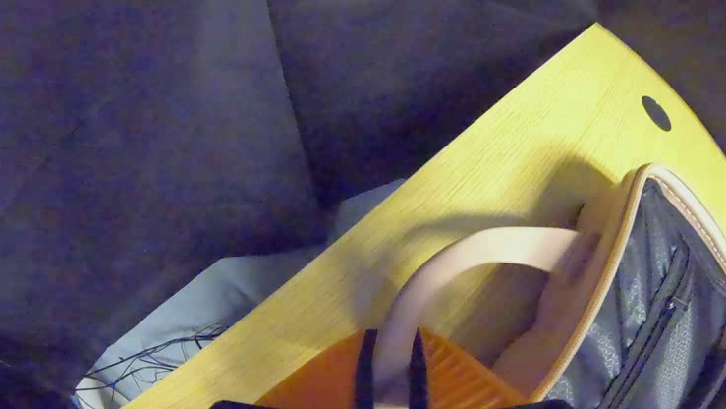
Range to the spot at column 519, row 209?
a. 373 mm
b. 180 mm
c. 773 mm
b
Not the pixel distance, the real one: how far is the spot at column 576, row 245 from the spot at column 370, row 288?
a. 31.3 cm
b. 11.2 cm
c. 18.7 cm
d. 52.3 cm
b
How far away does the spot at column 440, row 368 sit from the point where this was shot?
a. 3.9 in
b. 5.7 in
a
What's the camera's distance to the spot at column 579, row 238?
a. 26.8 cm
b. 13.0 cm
b
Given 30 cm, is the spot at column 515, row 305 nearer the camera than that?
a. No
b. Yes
b
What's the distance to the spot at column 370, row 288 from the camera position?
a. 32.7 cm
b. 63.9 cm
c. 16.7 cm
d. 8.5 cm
c
